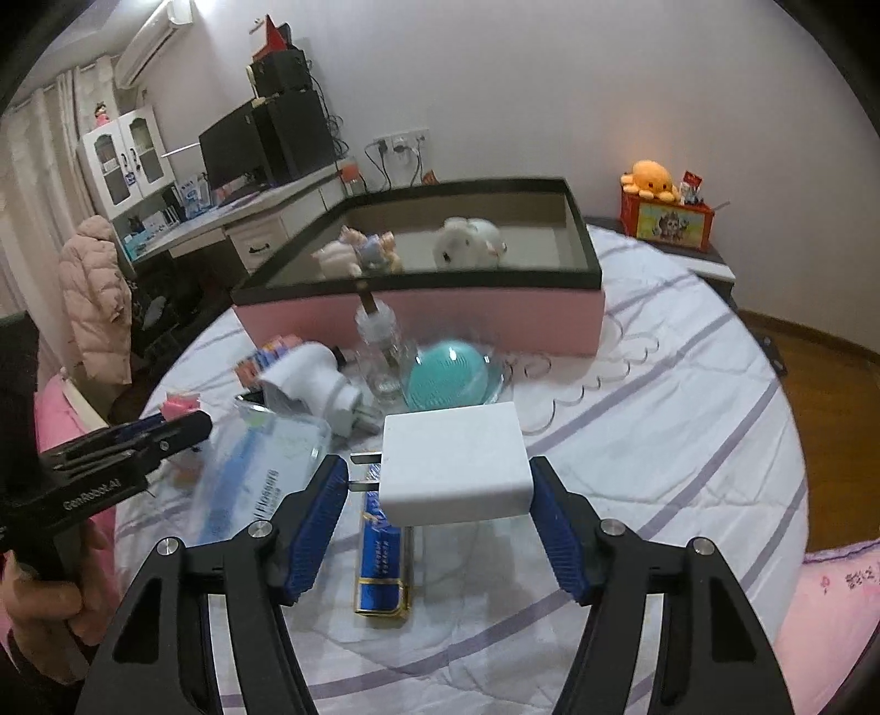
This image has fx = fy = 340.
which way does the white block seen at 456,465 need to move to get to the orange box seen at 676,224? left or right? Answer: right
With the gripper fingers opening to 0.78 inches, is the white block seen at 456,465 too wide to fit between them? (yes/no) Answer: yes
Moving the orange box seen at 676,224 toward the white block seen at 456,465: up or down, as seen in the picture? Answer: down
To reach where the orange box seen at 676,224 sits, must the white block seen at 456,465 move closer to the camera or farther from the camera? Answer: farther
